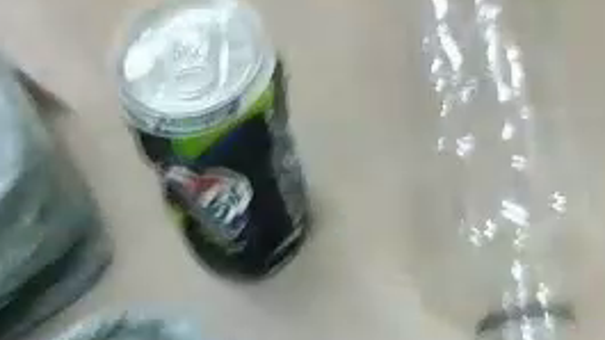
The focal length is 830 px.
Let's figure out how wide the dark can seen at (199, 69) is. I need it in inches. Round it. About 2 in.
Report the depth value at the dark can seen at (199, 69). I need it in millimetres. About 270 mm.
